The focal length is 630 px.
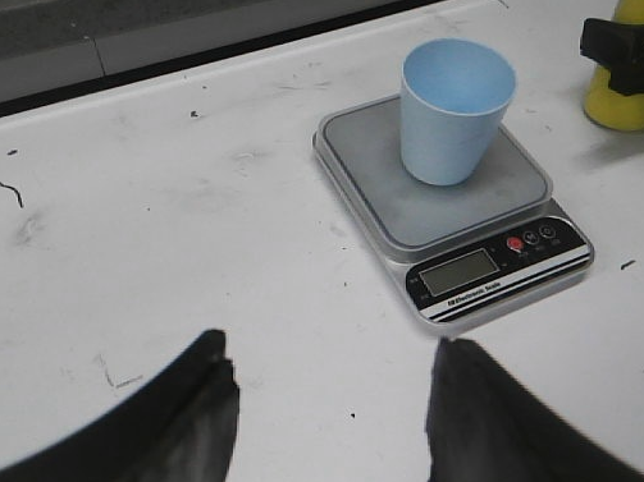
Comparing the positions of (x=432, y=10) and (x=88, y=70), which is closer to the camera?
(x=88, y=70)

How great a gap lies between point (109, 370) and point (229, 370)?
318 mm

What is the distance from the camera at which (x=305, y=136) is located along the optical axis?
539 millimetres

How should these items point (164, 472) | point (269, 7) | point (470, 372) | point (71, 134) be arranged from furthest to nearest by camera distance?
point (269, 7) > point (71, 134) > point (470, 372) > point (164, 472)

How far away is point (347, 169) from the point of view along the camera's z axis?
0.466 meters

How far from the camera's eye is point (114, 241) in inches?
18.46

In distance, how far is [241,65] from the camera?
1.942 feet

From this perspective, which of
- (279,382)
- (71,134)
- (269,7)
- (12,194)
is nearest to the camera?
(279,382)

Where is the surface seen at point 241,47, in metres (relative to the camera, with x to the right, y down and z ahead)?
(-0.077, -0.185, 0.605)

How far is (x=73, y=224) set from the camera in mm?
478

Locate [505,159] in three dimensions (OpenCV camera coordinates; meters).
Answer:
(0.140, -0.063, 0.477)

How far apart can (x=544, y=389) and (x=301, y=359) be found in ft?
0.522

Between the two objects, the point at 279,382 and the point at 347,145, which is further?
the point at 347,145

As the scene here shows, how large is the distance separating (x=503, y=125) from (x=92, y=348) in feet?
1.248

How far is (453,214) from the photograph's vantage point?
44.4 cm

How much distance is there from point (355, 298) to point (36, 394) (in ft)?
0.693

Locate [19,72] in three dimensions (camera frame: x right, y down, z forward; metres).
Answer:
(-0.247, -0.139, 0.527)

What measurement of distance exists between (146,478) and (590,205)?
489mm

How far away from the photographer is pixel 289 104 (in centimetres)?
56.3

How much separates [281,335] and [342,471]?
9.7 cm

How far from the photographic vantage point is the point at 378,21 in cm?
64.1

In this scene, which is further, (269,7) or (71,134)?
(269,7)

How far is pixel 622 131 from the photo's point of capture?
55.0 centimetres
